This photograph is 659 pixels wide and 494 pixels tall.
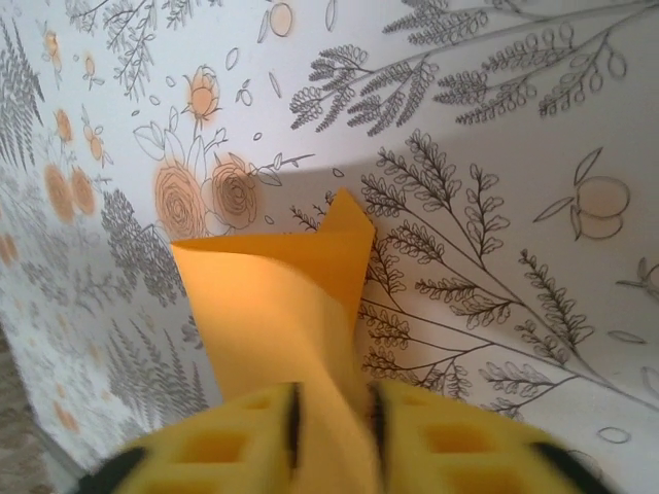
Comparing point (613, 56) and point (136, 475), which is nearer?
point (136, 475)

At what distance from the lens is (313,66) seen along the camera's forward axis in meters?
0.12

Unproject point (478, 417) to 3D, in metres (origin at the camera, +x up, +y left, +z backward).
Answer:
(-0.030, -0.026, -0.070)

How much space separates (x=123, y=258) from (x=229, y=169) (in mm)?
124

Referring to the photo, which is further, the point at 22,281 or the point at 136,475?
the point at 22,281

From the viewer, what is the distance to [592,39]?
0.253 ft

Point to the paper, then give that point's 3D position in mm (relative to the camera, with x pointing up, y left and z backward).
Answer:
(348,209), at (11, -5, -124)

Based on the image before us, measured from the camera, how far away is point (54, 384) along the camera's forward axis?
44.4cm

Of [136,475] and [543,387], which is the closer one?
[136,475]

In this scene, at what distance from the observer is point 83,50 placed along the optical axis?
197 millimetres

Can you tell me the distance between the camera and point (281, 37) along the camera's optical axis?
122 millimetres

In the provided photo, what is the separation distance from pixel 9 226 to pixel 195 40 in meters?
0.35

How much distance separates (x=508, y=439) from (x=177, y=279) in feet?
0.58

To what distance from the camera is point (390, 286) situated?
0.405ft

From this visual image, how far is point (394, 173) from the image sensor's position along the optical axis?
112mm

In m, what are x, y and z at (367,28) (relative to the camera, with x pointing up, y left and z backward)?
(0.057, -0.009, -0.105)

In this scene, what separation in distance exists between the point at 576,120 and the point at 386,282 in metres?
0.07

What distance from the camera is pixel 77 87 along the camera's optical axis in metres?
0.21
